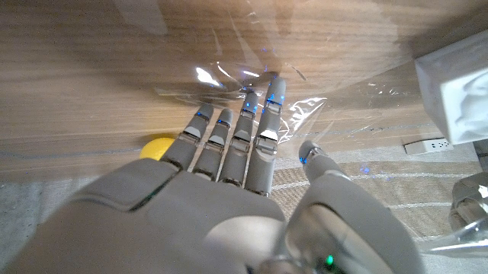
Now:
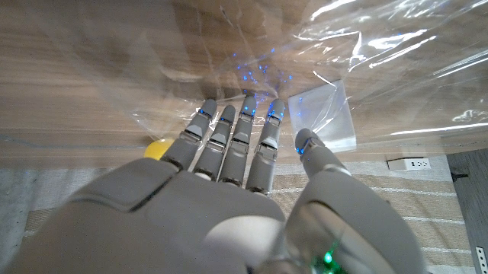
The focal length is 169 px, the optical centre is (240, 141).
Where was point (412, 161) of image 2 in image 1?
[433, 143]
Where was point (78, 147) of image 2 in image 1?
[75, 155]
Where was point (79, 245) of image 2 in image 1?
on the gripper
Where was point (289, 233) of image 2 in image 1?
on the gripper
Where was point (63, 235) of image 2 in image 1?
on the gripper
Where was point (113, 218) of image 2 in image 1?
on the gripper
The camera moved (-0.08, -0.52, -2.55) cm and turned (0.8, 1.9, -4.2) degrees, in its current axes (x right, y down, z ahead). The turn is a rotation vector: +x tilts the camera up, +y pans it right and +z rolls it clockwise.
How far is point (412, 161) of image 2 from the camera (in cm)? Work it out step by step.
Match in image 1: (433, 143)
Lens distortion: small
Corrected for the turn = (433, 143) rotated by (-0.8, -1.9, 4.2) degrees = (420, 159)
Disparity in x = 420 − 412 = 8 px, too small to triangulate
Estimated depth ≈ 66.0 cm
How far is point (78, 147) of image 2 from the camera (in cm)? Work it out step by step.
Match in image 1: (75, 155)
Lens distortion: small
Corrected for the turn = (75, 155) rotated by (-0.8, -1.9, 4.2) degrees = (63, 145)
Disparity in x = 63 − 78 = -15 px
Pixels from centre = 63 − 240 = -177 px
Depth = (focal length × move right − pixels from centre × move ahead) / disparity = (169 × (-0.08) − (-177) × (-2.55)) / (-15) = (-13.52 − 451.35) / (-15) = -464.87 / (-15) = 31.0 cm
